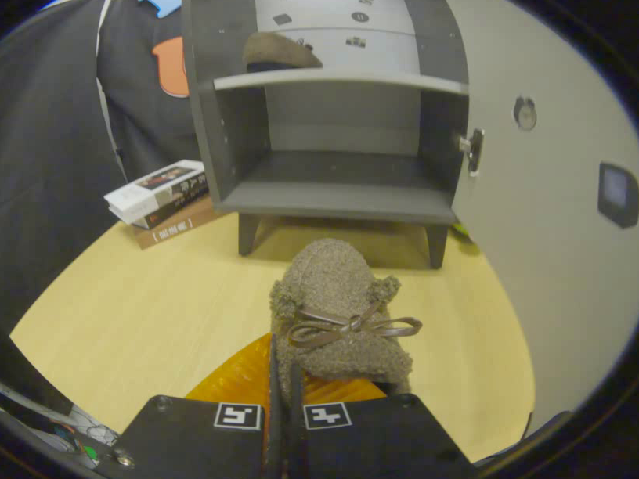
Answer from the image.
depth of the surface at (442, 196) (centimetres):
36
the grey shoe cabinet at (337, 109)-the surface at (167, 376) closer to camera:
surface at (167, 376)
depth at the surface at (159, 333) (centimetres):
28
camera depth of the orange ridged mat at (241, 375) (centimetres):
9
lens-to-pale wooden table at (148, 319) distance (centimetres):
30
camera range to the surface at (312, 185) (centimetres):
39
